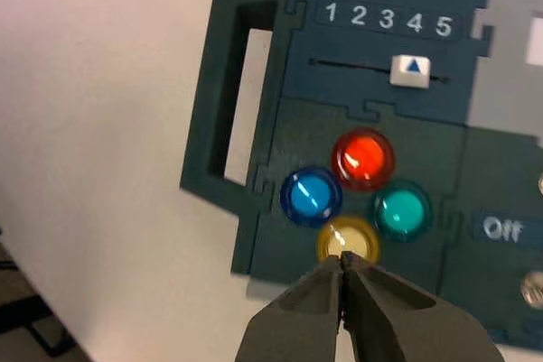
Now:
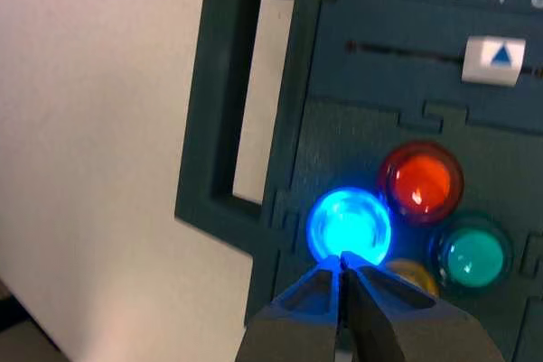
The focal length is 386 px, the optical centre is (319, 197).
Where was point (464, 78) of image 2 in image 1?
[391, 82]
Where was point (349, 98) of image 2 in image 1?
[311, 98]
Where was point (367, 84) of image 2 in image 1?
[324, 88]
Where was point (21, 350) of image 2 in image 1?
[15, 352]
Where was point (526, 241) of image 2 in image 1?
[441, 201]
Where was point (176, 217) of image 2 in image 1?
[180, 187]
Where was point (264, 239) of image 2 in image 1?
[248, 203]
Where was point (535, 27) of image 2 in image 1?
[438, 49]
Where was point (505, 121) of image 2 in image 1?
[422, 114]
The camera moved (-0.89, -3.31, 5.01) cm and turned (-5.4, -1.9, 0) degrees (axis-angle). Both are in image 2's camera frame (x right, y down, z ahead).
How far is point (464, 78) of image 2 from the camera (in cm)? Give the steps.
Match in image 1: (391, 82)
Lens distortion: small
Corrected for the turn = (391, 82) rotated by (5.4, 1.9, 0) degrees = (407, 40)
Parallax in x = 407 - 464 = -57 px
Pixels from centre = 407 - 319 = 88 px
Depth = (focal length * move right - pixels from centre * move ahead) / parallax = (386 * (-0.89) - 88 * 5.01) / (-57) = (-343.54 - 440.88) / (-57) = -784.42 / (-57) = 13.8 cm
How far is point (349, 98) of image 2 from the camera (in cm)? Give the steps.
Match in image 1: (311, 98)
Lens distortion: small
Corrected for the turn = (311, 98) rotated by (5.4, 1.9, 0) degrees = (324, 58)
Parallax in y = 58 - 98 = -40 px
Pixels from centre = 58 - 197 = -139 px
Depth = (focal length * move down - pixels from centre * move ahead) / parallax = (386 * (-3.31) - (-139) * 5.01) / (-40) = (-1277.66 - (-696.39)) / (-40) = -581.27 / (-40) = 14.5 cm
